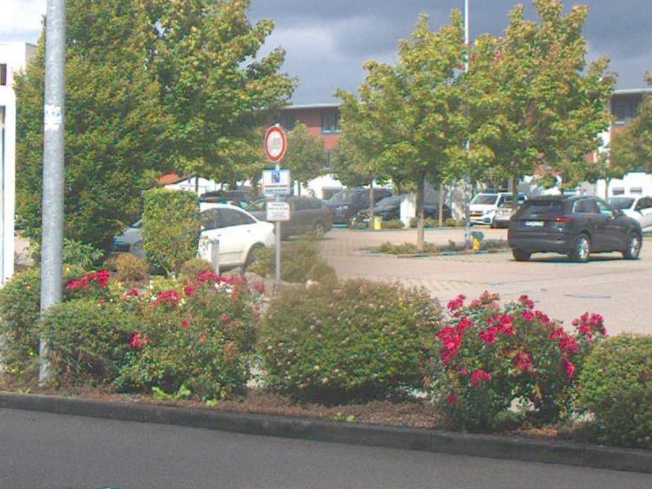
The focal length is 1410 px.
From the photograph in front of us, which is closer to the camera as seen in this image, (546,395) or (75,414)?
(546,395)

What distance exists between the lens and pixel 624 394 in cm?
916

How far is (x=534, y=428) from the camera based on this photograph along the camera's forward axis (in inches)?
382

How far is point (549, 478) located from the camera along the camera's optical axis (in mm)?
8487

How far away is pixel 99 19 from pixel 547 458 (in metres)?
18.9

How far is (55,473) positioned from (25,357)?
15.3 ft

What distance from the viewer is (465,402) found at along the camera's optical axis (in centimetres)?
950

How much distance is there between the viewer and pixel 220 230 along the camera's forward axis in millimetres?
29511

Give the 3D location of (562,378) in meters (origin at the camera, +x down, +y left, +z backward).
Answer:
(0.85, -1.57, -9.82)

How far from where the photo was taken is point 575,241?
119ft

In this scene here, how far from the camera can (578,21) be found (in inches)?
1731

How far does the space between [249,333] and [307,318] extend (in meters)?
0.64

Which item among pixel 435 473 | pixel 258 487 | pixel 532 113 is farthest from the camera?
pixel 532 113

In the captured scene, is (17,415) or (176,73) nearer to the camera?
(17,415)

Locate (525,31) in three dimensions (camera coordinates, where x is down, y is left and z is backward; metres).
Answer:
(-6.04, -5.89, -43.03)

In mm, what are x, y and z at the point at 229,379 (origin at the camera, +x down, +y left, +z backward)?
(976, 734, -10762)

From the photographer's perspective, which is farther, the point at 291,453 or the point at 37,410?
the point at 37,410

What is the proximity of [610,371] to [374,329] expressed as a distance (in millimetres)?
1793

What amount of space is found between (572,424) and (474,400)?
709mm

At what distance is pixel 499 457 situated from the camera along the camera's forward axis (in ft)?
30.4

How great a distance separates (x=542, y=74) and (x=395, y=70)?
558cm

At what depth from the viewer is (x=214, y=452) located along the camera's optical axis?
9.12 meters

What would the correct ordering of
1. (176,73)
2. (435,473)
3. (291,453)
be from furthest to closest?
(176,73) → (291,453) → (435,473)
